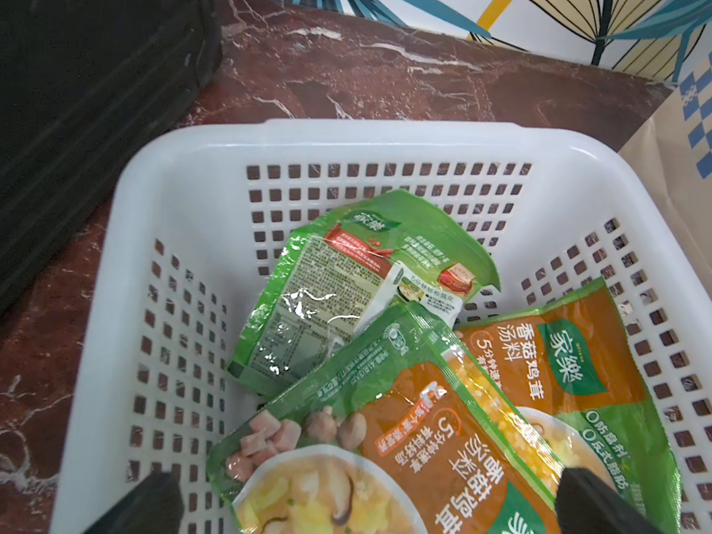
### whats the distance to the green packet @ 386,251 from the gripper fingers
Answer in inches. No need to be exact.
approx. 7 inches

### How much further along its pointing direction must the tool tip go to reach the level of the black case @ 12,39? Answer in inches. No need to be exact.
approx. 5 inches

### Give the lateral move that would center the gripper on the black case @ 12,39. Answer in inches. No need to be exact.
left 6 inches

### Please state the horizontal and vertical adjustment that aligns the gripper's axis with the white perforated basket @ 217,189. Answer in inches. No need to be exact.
left 3 inches, up 1 inch

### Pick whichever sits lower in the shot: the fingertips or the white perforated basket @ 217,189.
the fingertips

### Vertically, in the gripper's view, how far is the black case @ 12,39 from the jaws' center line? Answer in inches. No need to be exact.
up 4 inches

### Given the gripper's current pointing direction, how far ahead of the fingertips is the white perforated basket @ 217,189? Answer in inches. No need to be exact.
approx. 5 inches

